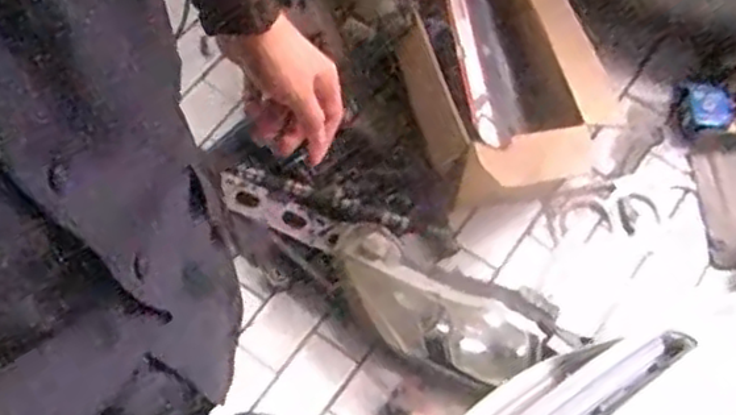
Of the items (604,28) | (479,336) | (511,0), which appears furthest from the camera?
(604,28)

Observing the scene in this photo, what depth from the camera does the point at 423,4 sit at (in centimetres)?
154.2

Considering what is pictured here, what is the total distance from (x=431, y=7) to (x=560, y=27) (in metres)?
0.23

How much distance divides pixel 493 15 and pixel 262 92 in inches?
36.26

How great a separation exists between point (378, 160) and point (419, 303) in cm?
30.4

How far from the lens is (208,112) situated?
36.31 inches

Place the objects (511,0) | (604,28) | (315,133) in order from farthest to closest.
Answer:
(604,28), (511,0), (315,133)

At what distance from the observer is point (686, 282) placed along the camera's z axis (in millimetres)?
1551

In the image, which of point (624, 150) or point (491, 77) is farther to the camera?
point (624, 150)

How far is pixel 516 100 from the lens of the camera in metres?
1.49

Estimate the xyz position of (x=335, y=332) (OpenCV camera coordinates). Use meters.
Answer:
(-0.058, 0.220, 1.501)

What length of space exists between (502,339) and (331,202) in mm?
402

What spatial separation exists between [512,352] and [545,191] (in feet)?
1.31

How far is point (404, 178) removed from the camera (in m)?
1.53

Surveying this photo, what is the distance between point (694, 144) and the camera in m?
1.70

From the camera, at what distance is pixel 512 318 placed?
1.33 metres

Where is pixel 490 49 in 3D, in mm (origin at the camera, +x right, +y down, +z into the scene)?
(214, -276, 1509)

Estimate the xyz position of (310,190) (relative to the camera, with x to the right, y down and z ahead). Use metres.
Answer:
(-0.104, -0.031, 1.535)

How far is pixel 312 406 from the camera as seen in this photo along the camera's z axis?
1446mm

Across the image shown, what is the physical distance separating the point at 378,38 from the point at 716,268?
0.74 metres

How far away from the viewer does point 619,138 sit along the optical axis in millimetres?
1659

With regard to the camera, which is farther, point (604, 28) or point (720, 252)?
point (604, 28)

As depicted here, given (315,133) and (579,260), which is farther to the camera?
(579,260)
